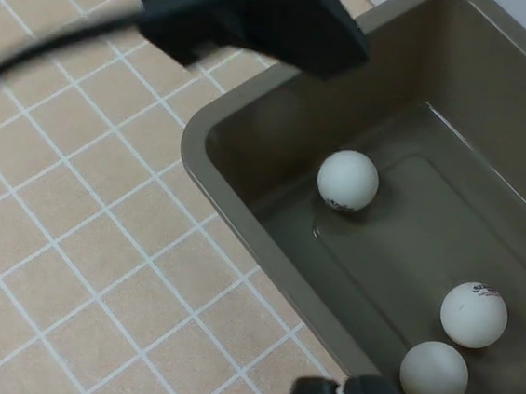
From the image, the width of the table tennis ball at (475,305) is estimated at 3.9 centimetres.
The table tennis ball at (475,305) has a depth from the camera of 50.1 centimetres.
